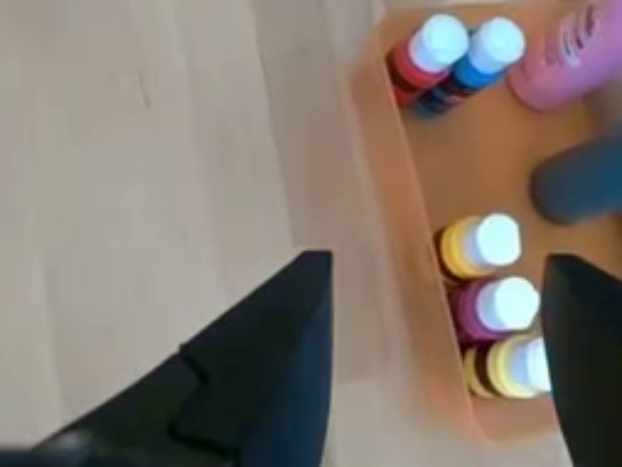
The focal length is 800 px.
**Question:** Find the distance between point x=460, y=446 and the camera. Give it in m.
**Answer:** 0.497 m

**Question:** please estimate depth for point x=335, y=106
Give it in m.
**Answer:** 0.511 m

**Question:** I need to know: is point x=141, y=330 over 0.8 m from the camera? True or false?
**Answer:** False

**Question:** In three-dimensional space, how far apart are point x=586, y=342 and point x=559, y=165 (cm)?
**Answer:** 44.7 cm

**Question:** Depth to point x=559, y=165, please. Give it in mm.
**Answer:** 511 mm

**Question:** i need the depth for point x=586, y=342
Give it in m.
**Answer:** 0.088 m

